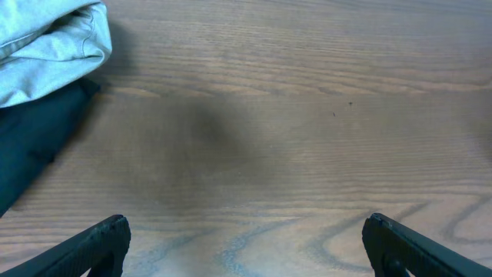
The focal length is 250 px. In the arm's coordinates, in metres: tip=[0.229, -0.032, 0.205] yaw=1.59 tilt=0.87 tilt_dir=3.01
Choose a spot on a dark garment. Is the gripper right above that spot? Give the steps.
Dark garment: pixel (38, 122)
Where the gripper would land: (215, 239)
Gap right in the picture ≈ -0.177 m
Gap up in the picture ≈ 0.100 m
Picture right, in the arm's axes = (cos(yaw), sin(yaw)) = (cos(1.59), sin(1.59)) = (-0.019, 1.000)
Picture up, in the arm's axes = (-sin(yaw), cos(yaw)) = (-1.000, -0.019)
Move = gap right × picture right + gap up × picture up = -0.177 × (-0.019, 1.000) + 0.100 × (-1.000, -0.019) = (-0.097, -0.179) m
Target = tip + move = (0.229, -0.032) + (-0.097, -0.179) = (0.132, -0.211) m
Distance to move = √((-0.097)² + (-0.179)²) = 0.204 m
Lined up (within 0.02 m)? 0.204 ≥ 0.02, so no
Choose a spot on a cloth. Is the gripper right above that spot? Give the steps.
Cloth: pixel (55, 39)
Where the gripper would land: (215, 239)
Gap right in the picture ≈ -0.164 m
Gap up in the picture ≈ 0.170 m
Picture right, in the arm's axes = (cos(yaw), sin(yaw)) = (cos(1.59), sin(1.59)) = (-0.019, 1.000)
Picture up, in the arm's axes = (-sin(yaw), cos(yaw)) = (-1.000, -0.019)
Move = gap right × picture right + gap up × picture up = -0.164 × (-0.019, 1.000) + 0.170 × (-1.000, -0.019) = (-0.167, -0.167) m
Target = tip + move = (0.229, -0.032) + (-0.167, -0.167) = (0.062, -0.199) m
Distance to move = √((-0.167)² + (-0.167)²) = 0.236 m
Lined up (within 0.02 m)? 0.236 ≥ 0.02, so no
